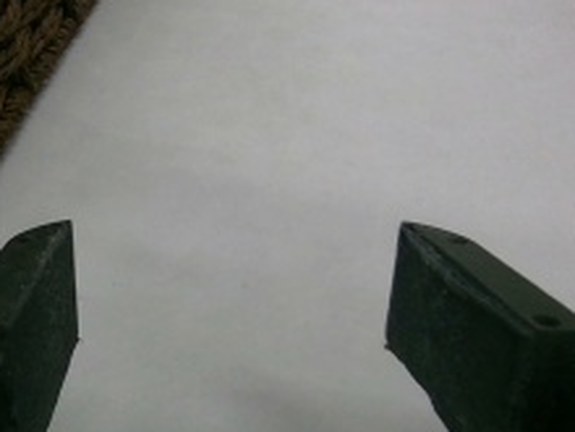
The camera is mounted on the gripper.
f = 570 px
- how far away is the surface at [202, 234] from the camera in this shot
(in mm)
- About 157 millimetres.
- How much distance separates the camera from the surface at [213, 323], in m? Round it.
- Looks like 0.14 metres.
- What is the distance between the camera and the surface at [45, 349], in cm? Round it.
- 8 centimetres.
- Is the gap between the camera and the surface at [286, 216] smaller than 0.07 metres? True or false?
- false
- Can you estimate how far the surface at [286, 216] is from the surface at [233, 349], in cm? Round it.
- Roughly 5 centimetres in a straight line.
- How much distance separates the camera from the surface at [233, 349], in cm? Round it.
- Maybe 14 centimetres.
